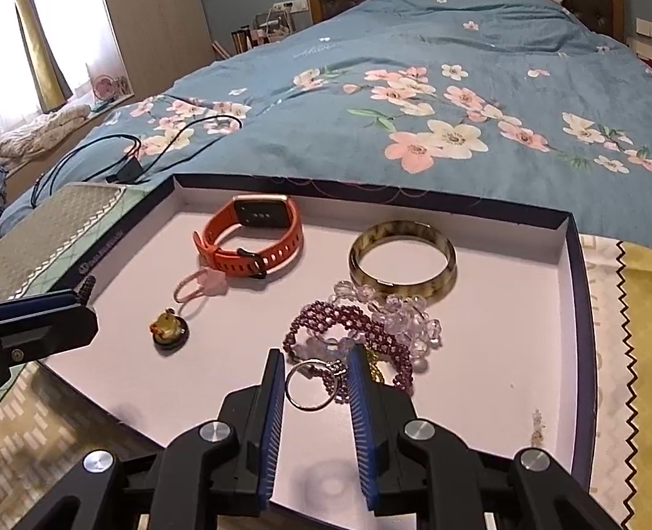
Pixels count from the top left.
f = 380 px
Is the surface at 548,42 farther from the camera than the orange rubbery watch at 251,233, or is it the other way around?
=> surface at 548,42
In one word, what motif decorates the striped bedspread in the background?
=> Flowers
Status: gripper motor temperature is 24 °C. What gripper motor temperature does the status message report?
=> The reported gripper motor temperature is 24 °C.
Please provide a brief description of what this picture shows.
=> A black two-jawed gripper is positioned over a shallow white tray with a dark rim, which holds a watch, a bangle, beaded jewellery and other small items, with a bed behind it.
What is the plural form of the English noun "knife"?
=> The plural form of "knife" is "knives".
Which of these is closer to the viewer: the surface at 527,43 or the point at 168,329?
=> point at 168,329
